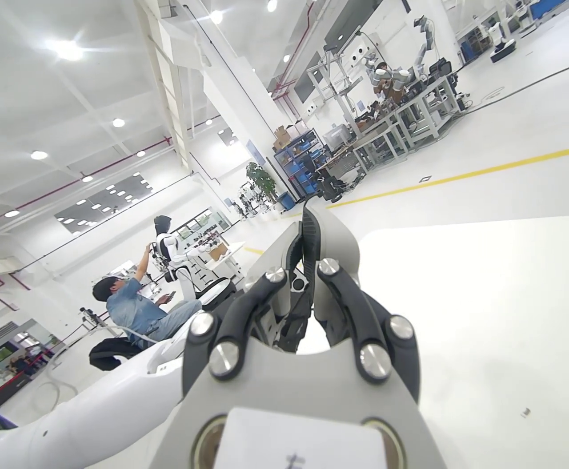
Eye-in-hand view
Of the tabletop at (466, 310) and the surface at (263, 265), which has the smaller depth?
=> The surface at (263, 265), it seems.
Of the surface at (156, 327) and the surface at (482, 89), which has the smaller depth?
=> The surface at (156, 327), it seems.
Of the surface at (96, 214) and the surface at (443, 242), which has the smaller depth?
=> The surface at (443, 242), it seems.
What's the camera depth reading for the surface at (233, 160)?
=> The camera is 6.99 m from the surface at (233, 160).
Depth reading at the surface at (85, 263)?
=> I'd say 5.24 m.
